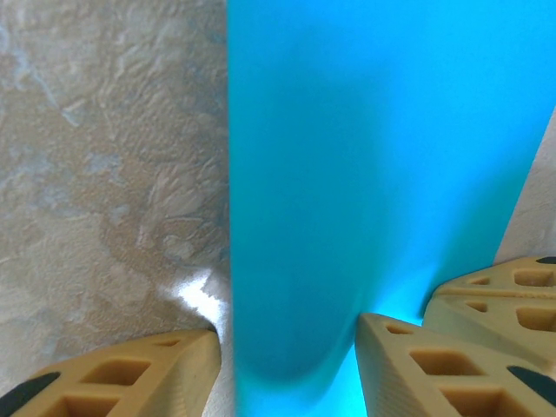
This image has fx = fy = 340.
front-most of the point at (x=267, y=351), the point at (x=366, y=29):
the point at (x=366, y=29)
the point at (x=57, y=281) distance from viewpoint:
0.068 meters
depth of the point at (x=93, y=180):
0.060 meters
the point at (x=505, y=119) range from camera:
0.083 meters
the point at (x=136, y=272) camera distance:
0.072 meters
the point at (x=254, y=108) camera range:
0.062 meters
